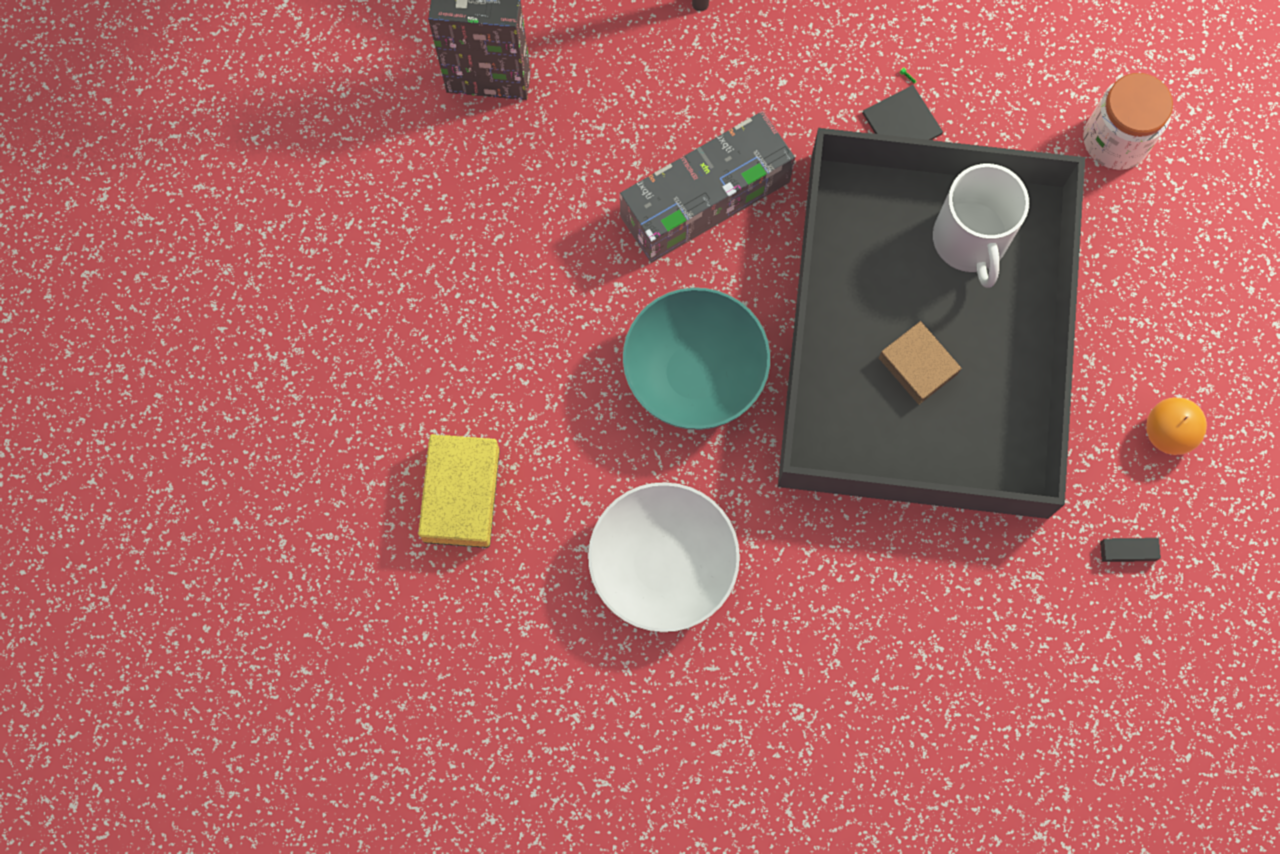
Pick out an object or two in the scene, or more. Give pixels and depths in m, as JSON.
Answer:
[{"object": "block", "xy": [1130, 549], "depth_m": 1.841}, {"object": "box", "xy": [706, 186], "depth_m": 1.889}]

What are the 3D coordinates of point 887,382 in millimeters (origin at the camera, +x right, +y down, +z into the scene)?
(278, -50, 1904)

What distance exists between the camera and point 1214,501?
187.3cm

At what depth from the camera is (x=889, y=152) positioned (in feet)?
6.331

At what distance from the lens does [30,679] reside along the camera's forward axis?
1824 millimetres

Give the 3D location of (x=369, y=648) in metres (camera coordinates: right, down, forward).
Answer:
(-0.292, 0.239, 1.832)

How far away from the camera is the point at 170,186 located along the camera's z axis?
196.8 centimetres

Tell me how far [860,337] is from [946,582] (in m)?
0.292

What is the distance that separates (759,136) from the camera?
190.4cm

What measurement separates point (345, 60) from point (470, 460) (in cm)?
52.5

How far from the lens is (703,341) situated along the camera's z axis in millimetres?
1914

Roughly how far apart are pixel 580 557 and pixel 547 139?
497 mm

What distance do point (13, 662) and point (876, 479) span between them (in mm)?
948

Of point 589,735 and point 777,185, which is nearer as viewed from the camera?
point 589,735

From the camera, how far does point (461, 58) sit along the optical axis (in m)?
1.906

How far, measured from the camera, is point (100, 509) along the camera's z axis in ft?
6.138
